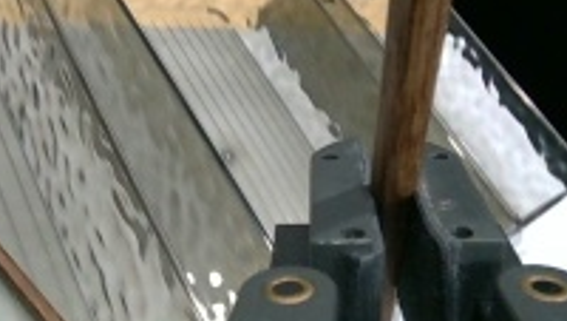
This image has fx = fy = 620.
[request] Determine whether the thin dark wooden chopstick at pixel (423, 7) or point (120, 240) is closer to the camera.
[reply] thin dark wooden chopstick at pixel (423, 7)
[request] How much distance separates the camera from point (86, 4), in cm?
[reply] 32.9
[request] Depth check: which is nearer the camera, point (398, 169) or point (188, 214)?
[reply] point (398, 169)
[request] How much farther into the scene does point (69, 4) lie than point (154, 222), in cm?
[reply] 10.2
